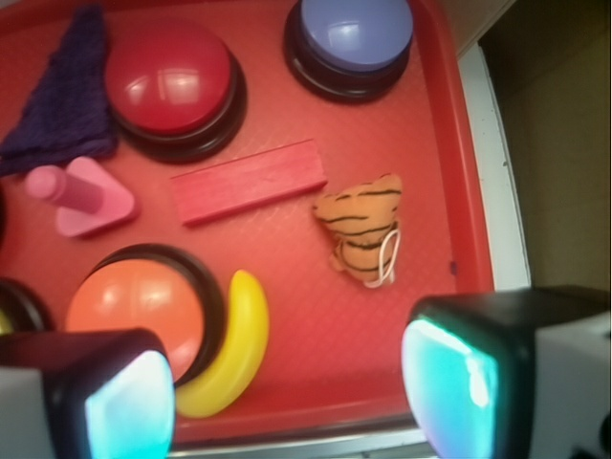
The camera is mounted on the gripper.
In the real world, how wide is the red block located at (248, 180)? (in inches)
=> 1.2 in.
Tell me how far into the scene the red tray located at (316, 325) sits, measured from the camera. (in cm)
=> 19.9 cm.
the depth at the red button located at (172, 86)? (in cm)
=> 16.5 cm.
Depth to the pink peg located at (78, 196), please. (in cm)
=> 16.0 cm.
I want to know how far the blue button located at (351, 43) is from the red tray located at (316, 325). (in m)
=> 0.173 m.
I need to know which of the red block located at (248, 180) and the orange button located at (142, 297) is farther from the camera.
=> The red block.
